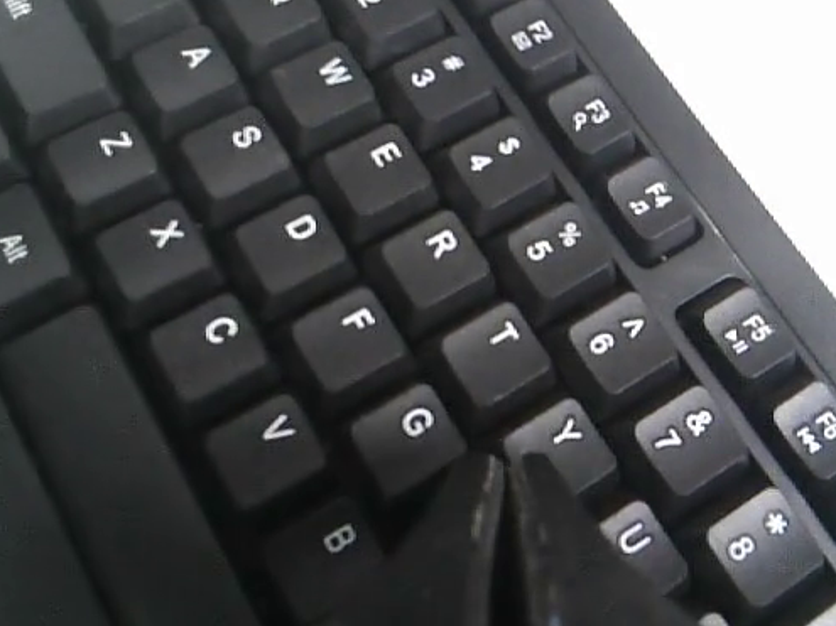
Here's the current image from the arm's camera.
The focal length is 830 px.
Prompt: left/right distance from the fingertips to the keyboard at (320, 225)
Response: 30mm to the left or so.

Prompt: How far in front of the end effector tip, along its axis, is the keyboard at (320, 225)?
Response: Still 34mm.

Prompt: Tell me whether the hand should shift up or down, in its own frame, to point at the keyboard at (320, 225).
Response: Move the gripper up.

